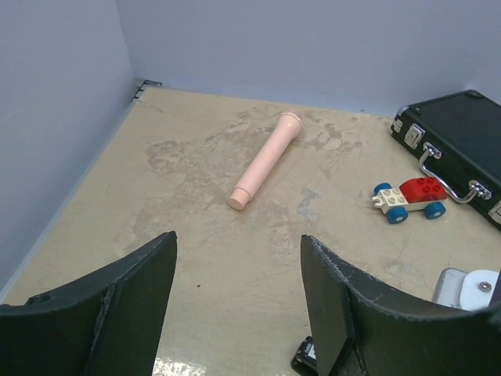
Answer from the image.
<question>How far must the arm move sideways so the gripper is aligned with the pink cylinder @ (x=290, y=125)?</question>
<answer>7.1 cm right</answer>
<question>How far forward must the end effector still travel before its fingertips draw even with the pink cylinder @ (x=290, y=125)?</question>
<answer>~35.6 cm</answer>
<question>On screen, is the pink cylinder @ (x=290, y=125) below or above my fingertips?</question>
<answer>above</answer>
